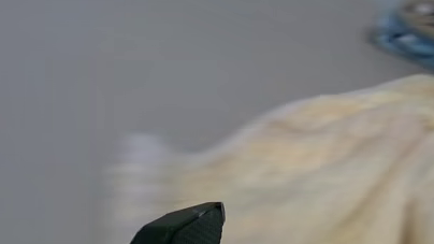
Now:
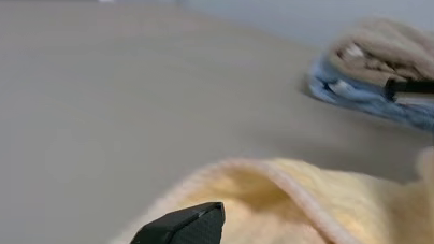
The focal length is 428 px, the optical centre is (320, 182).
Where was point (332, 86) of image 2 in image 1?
[397, 39]
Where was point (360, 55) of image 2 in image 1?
[427, 12]
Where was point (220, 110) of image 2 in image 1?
[302, 47]
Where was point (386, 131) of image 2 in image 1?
out of view
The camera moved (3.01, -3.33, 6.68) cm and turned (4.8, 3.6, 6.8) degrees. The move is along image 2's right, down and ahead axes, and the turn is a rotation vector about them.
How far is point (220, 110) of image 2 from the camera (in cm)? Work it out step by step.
In image 1: (302, 47)
Lens distortion: small
Without the rotation = (302, 47) rotated by (-4.8, -3.6, -6.8) degrees = (262, 89)
Parallax in x = 262 - 220 = 42 px
Pixels from centre = 262 - 320 = -58 px
Depth = (focal length × move right - pixels from centre × move ahead) / parallax = (428 × 3.01 - (-58) × 6.68) / 42 = (1288.28 - (-387.44)) / 42 = 1675.72 / 42 = 39.9 cm
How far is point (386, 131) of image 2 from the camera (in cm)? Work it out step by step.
In image 1: out of view, so can't triangulate
Depth by eye ≈ 45.8 cm
